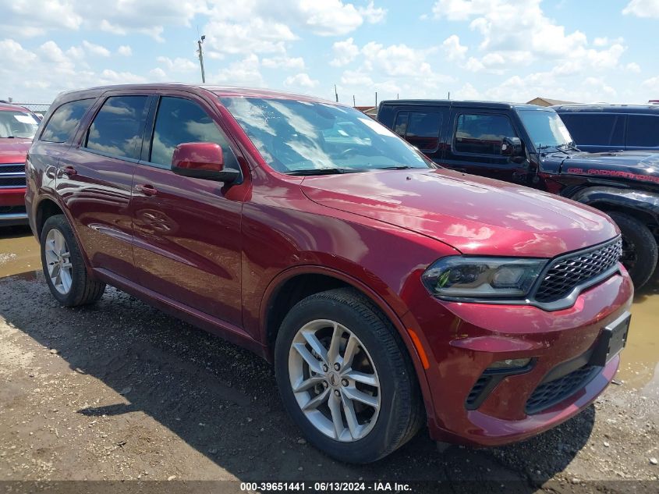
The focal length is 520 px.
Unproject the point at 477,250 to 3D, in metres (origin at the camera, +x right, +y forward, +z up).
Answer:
(0.60, 2.12, -0.01)

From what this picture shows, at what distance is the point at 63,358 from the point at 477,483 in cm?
283

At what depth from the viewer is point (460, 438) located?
2160 mm

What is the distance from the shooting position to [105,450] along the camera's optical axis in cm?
262

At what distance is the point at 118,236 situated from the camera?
3689 mm

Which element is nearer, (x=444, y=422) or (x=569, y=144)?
(x=444, y=422)

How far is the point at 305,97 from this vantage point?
3.77 metres

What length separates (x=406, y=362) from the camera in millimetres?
2221

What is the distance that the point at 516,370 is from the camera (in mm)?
2090

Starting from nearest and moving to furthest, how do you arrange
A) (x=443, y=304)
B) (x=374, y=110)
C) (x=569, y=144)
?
1. (x=443, y=304)
2. (x=569, y=144)
3. (x=374, y=110)

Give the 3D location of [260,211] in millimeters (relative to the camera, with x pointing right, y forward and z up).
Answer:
(-358, 2725, 187)

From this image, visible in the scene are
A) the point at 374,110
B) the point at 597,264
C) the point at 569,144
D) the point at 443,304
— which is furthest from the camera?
the point at 374,110

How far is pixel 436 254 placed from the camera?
6.93 feet

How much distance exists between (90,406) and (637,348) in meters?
3.90

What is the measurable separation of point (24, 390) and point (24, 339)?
34.0 inches

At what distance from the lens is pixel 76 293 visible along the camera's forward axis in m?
4.36

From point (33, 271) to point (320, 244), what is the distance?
15.2 feet

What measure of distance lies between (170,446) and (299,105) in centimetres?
226

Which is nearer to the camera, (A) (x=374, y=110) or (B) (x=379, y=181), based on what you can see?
(B) (x=379, y=181)

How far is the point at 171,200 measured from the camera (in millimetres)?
3205

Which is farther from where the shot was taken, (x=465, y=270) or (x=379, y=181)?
(x=379, y=181)

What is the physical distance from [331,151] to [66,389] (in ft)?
7.22

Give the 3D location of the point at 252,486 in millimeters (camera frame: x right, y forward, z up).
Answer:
(-354, 2393, -1098)
